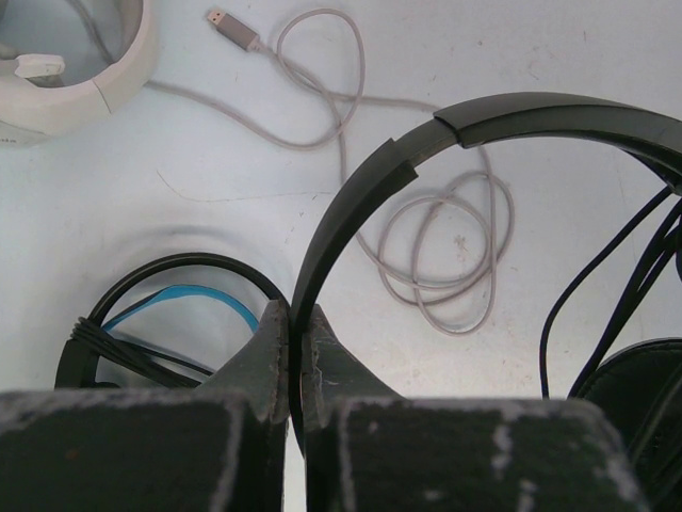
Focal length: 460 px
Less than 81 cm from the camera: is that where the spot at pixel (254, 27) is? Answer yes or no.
Yes.
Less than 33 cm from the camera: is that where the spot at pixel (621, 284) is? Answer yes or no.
No.
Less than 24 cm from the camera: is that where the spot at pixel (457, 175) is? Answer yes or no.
No.
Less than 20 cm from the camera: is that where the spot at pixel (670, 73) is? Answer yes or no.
No.
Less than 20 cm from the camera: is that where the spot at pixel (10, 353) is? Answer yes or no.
No.
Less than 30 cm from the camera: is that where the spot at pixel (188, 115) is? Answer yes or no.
No.
